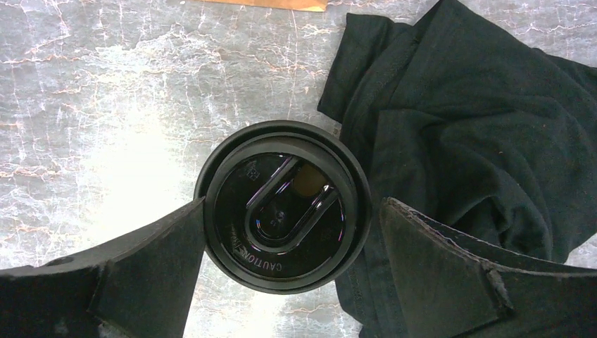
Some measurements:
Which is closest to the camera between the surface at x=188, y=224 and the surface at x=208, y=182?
surface at x=188, y=224
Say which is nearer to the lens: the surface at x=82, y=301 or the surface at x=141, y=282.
surface at x=82, y=301
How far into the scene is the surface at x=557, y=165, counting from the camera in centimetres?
20.8
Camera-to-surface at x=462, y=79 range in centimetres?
23.0
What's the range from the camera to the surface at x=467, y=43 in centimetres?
22.8
